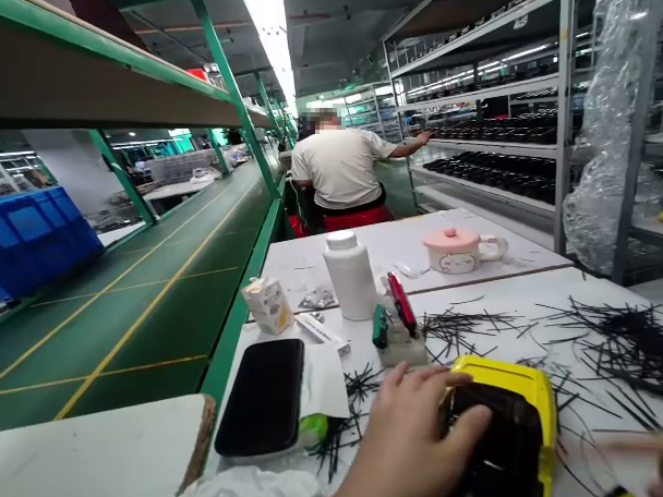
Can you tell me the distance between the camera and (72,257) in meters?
1.239

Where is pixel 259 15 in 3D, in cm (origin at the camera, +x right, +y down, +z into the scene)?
(-30.2, -128.2, 135.1)

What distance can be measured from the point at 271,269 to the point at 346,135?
4.100 ft

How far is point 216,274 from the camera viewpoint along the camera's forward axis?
2.907 ft

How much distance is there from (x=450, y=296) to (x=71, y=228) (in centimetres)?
129.1

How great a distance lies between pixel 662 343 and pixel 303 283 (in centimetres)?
56.0

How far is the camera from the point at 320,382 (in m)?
0.416

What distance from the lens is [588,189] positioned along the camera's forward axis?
2.798 ft

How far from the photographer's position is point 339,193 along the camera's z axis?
1.773 metres

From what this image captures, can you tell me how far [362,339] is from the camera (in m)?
0.518

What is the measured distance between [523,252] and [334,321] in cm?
42.4

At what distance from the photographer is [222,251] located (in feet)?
3.509

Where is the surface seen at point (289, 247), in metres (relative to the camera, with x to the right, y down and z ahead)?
(-0.123, -0.005, 1.004)

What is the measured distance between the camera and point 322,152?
1.733m

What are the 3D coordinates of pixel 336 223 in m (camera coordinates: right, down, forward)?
(0.028, -0.180, 1.842)

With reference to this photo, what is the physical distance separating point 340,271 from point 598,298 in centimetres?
38.0

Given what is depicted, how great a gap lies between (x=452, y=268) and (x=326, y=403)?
0.395 meters

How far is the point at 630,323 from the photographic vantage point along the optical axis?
45.8 centimetres
